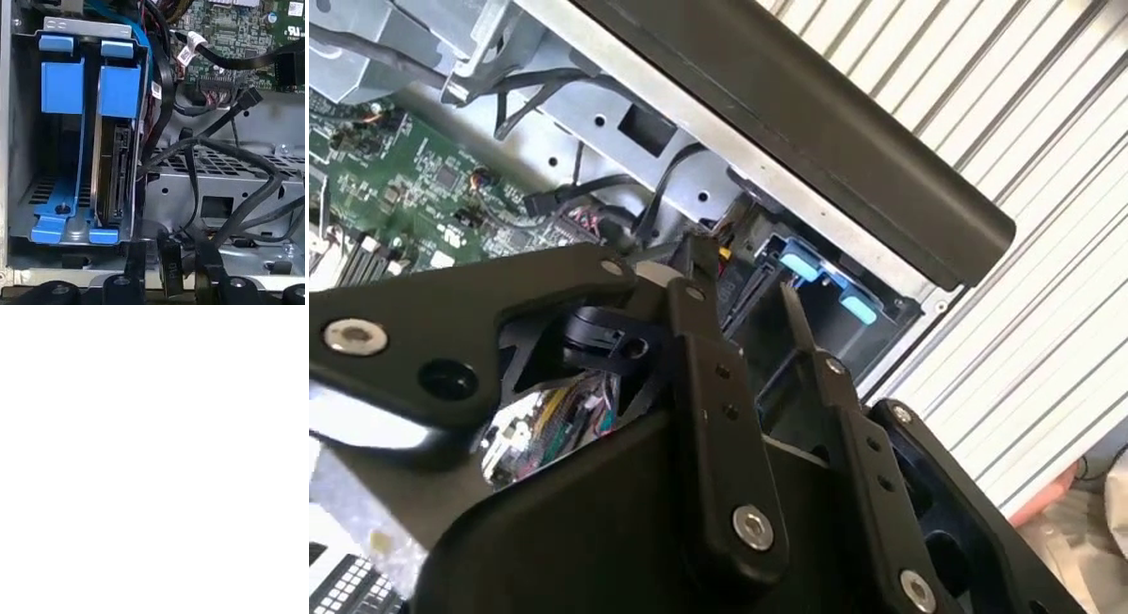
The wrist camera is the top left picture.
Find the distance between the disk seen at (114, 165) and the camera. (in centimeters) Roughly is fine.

The disk seen at (114, 165) sits about 21 cm away.

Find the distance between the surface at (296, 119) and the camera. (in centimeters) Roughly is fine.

The surface at (296, 119) sits about 37 cm away.

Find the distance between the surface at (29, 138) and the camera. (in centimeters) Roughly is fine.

The surface at (29, 138) sits about 25 cm away.

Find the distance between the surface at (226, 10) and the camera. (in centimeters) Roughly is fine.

The surface at (226, 10) sits about 32 cm away.

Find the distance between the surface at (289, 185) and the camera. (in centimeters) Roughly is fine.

The surface at (289, 185) sits about 28 cm away.

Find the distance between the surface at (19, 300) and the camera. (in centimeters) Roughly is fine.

The surface at (19, 300) sits about 10 cm away.

